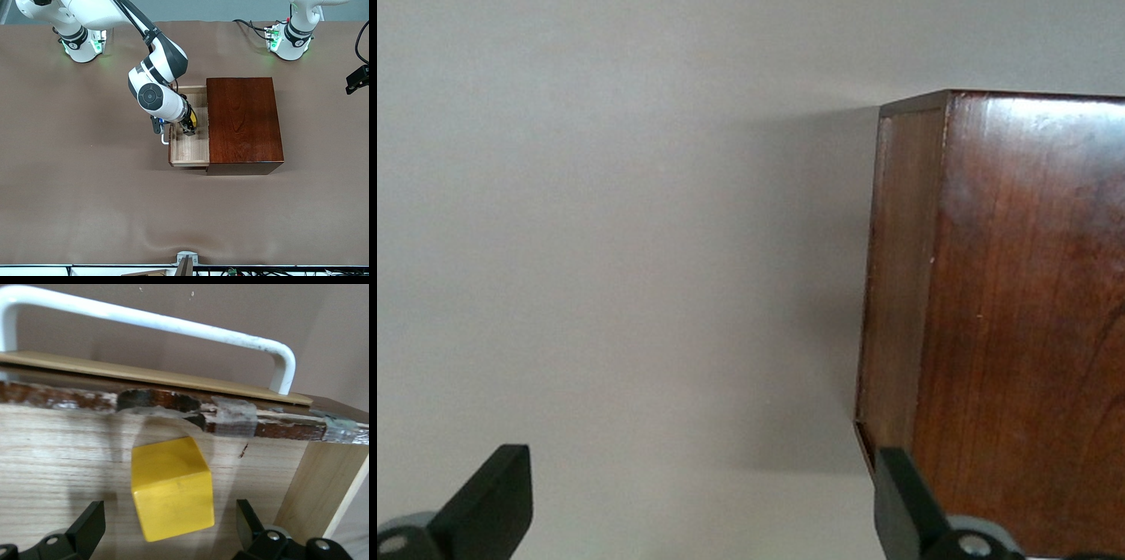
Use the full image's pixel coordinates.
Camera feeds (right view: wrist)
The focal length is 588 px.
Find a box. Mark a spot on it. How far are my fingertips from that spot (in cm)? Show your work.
Where the fingertips would meet: pixel (702, 478), depth ≈ 16.4 cm
Box: pixel (1068, 326), depth ≈ 40.7 cm
Ahead = object depth − fingertip depth = 40.7 − 16.4 = 24.3 cm
Right of the fingertips ≈ 24.0 cm
Down from the fingertips ≈ -1.3 cm
Total distance = √(ahead² + right² + down²) = √(24.3² + 24.0² + (-1.3)²) = 34.2 cm
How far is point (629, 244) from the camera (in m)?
0.62
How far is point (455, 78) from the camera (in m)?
0.59
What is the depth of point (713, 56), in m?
0.58
